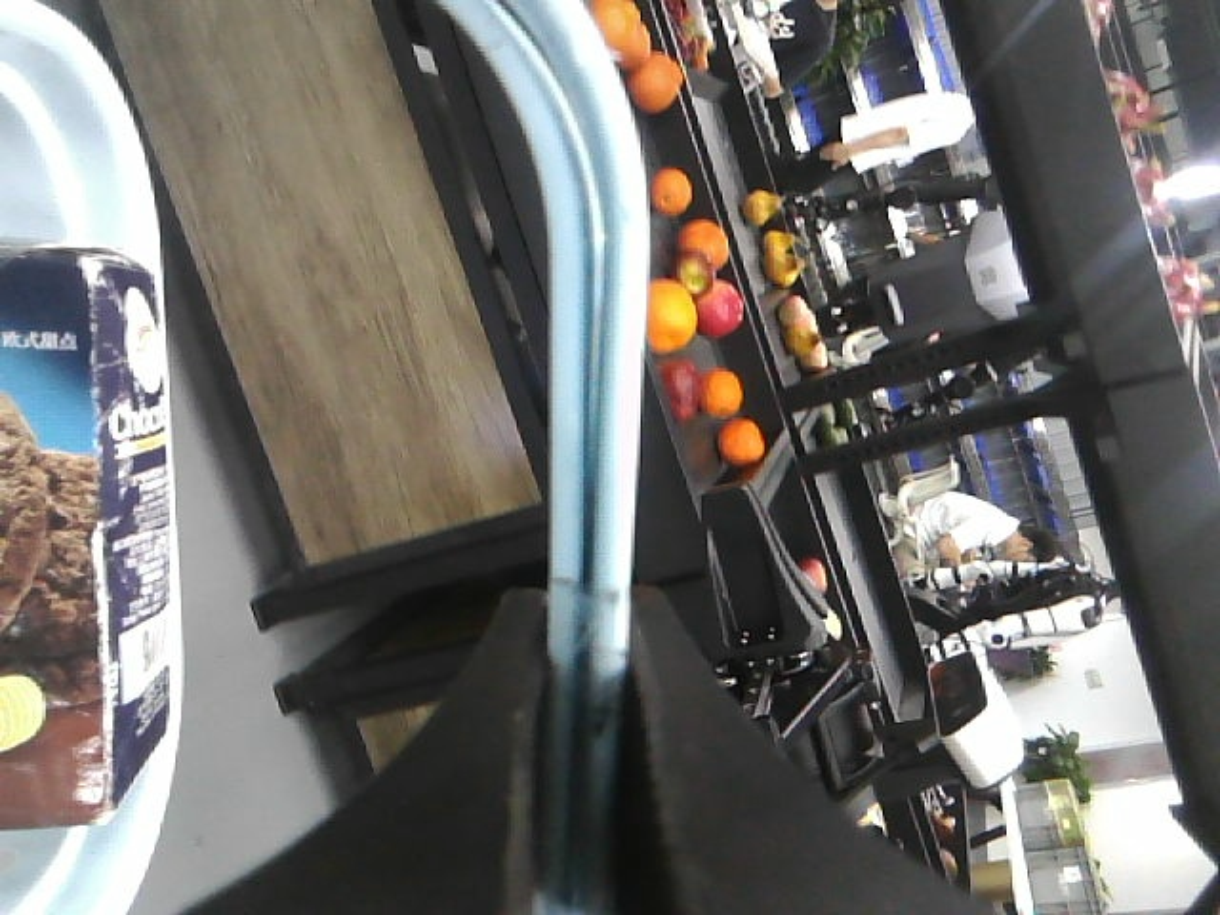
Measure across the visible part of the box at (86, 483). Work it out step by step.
Real size ≈ 13.6 cm
Edge pixels: (86, 252), (86, 822)
Size in pixels = 822 − 252 = 570 px
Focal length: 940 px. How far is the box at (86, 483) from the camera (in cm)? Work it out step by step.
Distance = focal length × real size / size in pixels = 940 × 13.6 / 570 = 22.4 cm
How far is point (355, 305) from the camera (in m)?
1.276
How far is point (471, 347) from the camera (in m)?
1.224
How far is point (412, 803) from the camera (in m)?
0.071
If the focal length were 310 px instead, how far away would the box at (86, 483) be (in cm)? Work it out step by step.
Distance = focal length × real size / size in pixels = 310 × 13.6 / 570 = 7.4 cm
